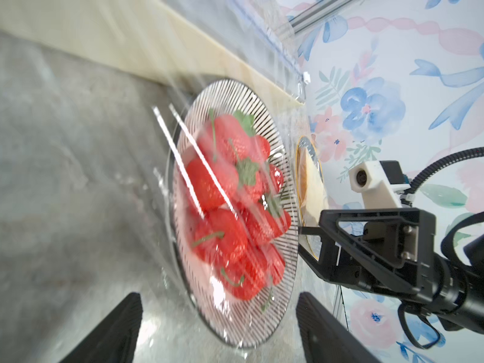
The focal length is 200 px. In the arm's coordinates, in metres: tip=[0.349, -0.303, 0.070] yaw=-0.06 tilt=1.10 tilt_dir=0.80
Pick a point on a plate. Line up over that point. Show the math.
Plate: at (240, 322)
Spot straight below the gripper: (149, 285)
Error right in the picture: about 0.055 m
Error up in the picture: about -0.026 m
Picture right, in the arm's axes = (cos(yaw), sin(yaw)) = (cos(-0.06), sin(-0.06)) = (0.998, -0.060)
Picture up, in the arm's axes = (-sin(yaw), cos(yaw)) = (0.060, 0.998)
Move = error right * picture right + error up * picture up = 0.055 * (0.998, -0.060) + (-0.026) * (0.060, 0.998) = (0.053, -0.029) m
Target = tip + move = (0.349, -0.303) + (0.053, -0.029) = (0.402, -0.332) m
Distance to move = sqrt(0.053^2 + (-0.029)^2) = 0.060 m
Lined up already (within 0.02 m)? 0.060 >= 0.02, so no
